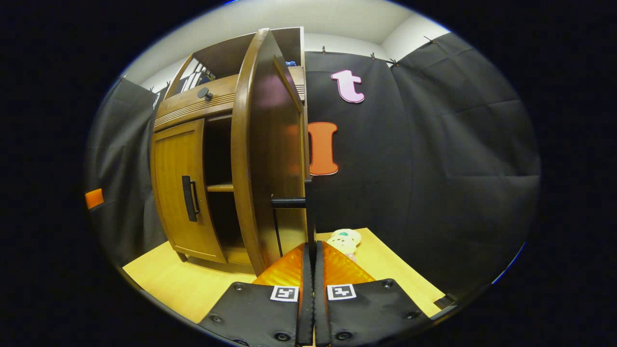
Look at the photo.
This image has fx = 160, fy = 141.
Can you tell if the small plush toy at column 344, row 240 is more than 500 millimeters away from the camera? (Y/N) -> Y
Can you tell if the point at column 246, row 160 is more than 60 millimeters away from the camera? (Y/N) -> Y
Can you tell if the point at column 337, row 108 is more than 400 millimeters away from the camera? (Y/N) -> Y
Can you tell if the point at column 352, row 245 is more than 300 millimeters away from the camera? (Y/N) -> Y
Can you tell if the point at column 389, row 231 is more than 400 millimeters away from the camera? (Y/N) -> Y
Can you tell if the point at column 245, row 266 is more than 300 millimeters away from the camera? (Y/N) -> Y
